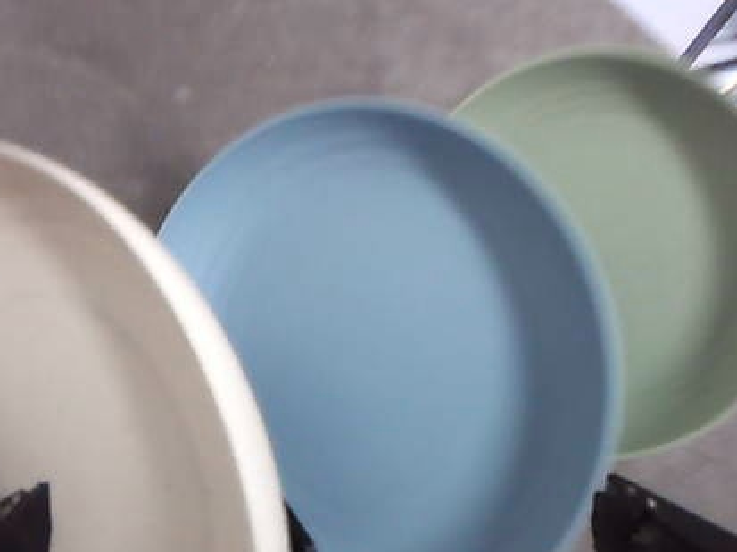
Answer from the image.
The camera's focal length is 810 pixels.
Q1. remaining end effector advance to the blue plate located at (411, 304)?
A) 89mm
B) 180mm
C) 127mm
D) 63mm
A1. B

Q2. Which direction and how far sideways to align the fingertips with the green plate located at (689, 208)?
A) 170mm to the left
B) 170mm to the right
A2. B

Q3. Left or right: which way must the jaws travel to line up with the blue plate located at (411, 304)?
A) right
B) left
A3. A

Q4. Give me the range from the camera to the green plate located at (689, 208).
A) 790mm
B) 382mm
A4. B

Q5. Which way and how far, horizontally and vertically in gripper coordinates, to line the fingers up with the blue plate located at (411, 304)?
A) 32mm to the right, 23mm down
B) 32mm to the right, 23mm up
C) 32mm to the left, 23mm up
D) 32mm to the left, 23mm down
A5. A

